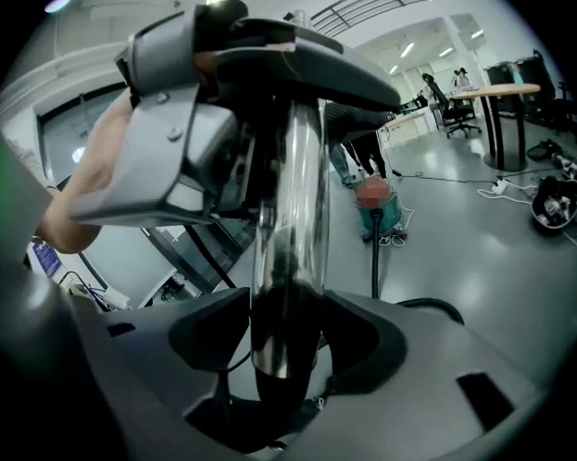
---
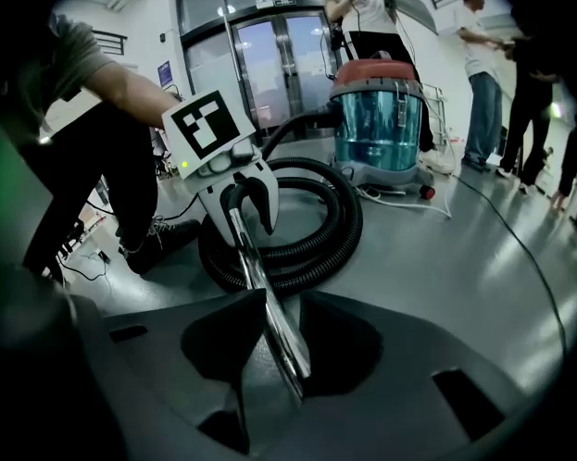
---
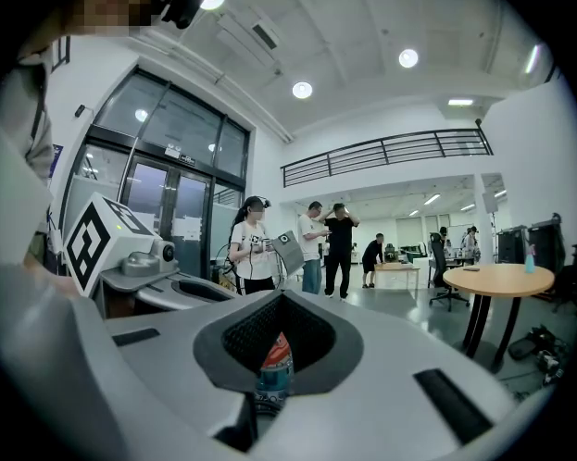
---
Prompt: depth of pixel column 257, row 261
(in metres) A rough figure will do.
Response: The depth at pixel column 257, row 261 is 1.3 m.

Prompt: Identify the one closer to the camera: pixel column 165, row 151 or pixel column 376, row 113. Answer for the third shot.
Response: Measured from the camera, the closer of pixel column 165, row 151 and pixel column 376, row 113 is pixel column 165, row 151.

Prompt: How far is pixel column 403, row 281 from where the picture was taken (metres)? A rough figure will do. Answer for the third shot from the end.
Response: The distance from the camera to pixel column 403, row 281 comes out to 0.7 m.

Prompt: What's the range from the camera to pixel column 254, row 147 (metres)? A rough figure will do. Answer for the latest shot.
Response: Along the camera's viewing axis, pixel column 254, row 147 is 3.6 m out.

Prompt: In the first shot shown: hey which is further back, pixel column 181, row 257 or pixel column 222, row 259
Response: Of pixel column 181, row 257 and pixel column 222, row 259, the camera is farther from pixel column 222, row 259.

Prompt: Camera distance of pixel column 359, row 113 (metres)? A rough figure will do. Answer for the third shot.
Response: The distance between the lens and pixel column 359, row 113 is 3.2 m.

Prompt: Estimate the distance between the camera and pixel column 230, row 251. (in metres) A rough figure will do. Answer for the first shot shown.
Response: The depth at pixel column 230, row 251 is 2.4 m.

